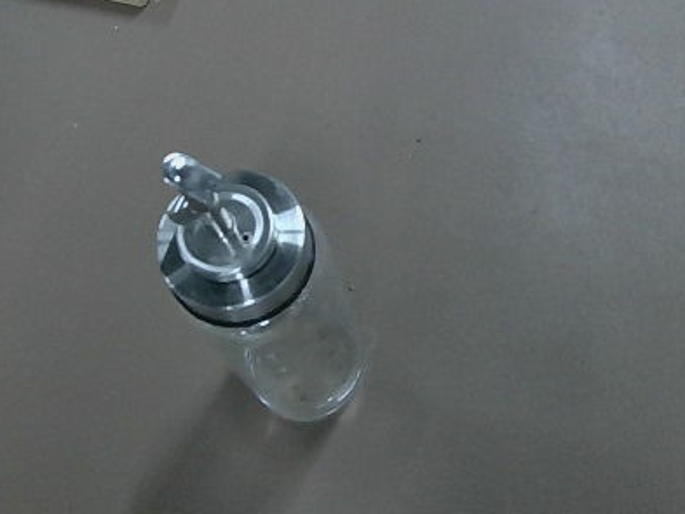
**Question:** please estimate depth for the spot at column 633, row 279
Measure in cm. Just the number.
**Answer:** 41.7

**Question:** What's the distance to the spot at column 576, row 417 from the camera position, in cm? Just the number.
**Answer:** 39.9

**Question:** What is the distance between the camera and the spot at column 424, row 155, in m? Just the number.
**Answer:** 0.454

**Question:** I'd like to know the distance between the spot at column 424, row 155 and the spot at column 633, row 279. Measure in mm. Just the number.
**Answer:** 130

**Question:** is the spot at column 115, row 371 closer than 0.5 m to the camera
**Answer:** yes

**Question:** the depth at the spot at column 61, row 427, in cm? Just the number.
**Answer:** 42.5

